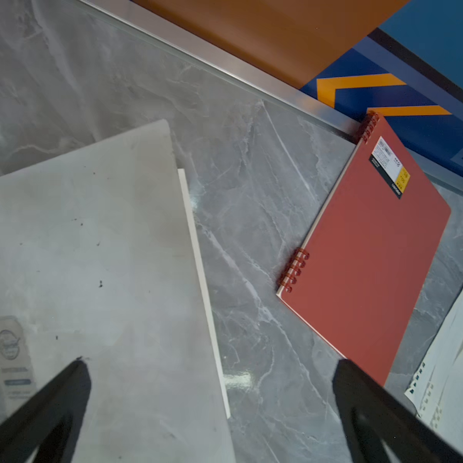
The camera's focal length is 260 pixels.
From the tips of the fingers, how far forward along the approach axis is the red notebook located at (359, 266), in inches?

Approx. 7.5 inches.

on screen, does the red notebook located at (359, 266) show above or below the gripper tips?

In the picture, the red notebook located at (359, 266) is above the gripper tips.

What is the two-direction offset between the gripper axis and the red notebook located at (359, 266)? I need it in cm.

In the tool frame, pointing the fingers straight at the red notebook located at (359, 266) calls for a shift of 17.2 centimeters right and 8.7 centimeters down.

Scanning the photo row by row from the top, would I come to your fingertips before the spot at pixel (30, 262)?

No.

